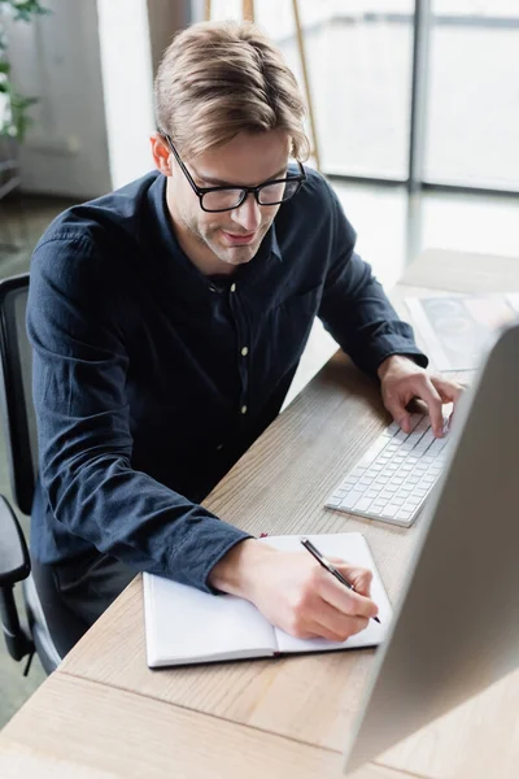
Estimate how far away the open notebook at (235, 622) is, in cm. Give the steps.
Edges: (143, 610), (383, 586)
True span ≈ 25.5 cm
Span in pixels = √((383 − 143)² + (610 − 586)²) = 241 px
Focal length ≈ 940 px
Distance = focal length × true span ÷ span in pixels = 940 × 25.5 ÷ 241 = 99.5 cm
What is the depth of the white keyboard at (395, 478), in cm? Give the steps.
Edges: (325, 507), (449, 418)
True span ≈ 21.0 cm
Span in pixels = √((449 − 325)² + (507 − 418)²) = 153 px
Distance = focal length × true span ÷ span in pixels = 940 × 21.0 ÷ 153 = 129.0 cm
